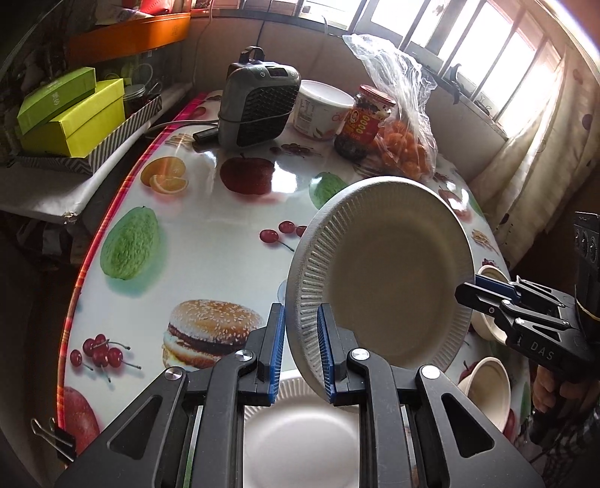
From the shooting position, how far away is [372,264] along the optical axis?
0.484ft

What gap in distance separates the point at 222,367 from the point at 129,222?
0.229 metres

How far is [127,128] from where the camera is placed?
271mm

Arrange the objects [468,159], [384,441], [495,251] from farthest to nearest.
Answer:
1. [468,159]
2. [495,251]
3. [384,441]

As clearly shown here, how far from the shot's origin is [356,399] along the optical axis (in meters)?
0.064

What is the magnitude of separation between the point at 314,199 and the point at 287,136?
16.1 centimetres

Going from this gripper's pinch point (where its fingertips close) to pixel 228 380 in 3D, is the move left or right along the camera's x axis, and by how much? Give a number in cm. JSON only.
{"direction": "left", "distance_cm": 2.2}

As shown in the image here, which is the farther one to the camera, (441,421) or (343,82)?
(343,82)

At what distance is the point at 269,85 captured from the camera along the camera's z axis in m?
0.229

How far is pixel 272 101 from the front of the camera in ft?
0.847

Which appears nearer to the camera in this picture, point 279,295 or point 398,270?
point 398,270

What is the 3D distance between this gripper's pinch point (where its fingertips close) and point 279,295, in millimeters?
92

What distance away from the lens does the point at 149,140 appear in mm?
365

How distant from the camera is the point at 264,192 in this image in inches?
11.23

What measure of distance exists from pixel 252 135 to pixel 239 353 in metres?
0.298

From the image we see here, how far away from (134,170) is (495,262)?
26.77 inches

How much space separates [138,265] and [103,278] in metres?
0.045

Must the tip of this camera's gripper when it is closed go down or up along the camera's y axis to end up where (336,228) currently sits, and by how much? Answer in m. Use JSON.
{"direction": "up", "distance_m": 0.049}

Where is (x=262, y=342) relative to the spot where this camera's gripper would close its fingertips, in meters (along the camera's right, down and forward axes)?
(-0.014, 0.002, -0.043)

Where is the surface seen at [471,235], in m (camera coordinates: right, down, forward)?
(0.368, -0.034, 0.392)

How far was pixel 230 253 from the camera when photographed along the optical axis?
22.9 cm

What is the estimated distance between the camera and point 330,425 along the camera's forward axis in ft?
0.532

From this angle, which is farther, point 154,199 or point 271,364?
point 154,199

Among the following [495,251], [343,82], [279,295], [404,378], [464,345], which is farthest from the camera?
[343,82]

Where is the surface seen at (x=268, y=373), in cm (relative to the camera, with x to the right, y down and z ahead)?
(-1.1, 4.2, 7.2)

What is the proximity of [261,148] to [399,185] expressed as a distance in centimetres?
25.8

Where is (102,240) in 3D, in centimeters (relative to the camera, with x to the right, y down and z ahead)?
(-22.0, -1.3, 19.0)
